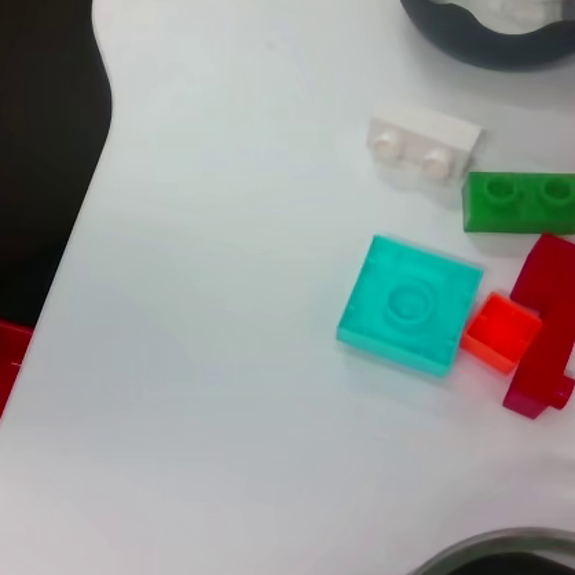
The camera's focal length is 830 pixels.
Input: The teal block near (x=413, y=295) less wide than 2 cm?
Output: no
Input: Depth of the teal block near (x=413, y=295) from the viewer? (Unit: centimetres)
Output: Depth: 23.2 cm.
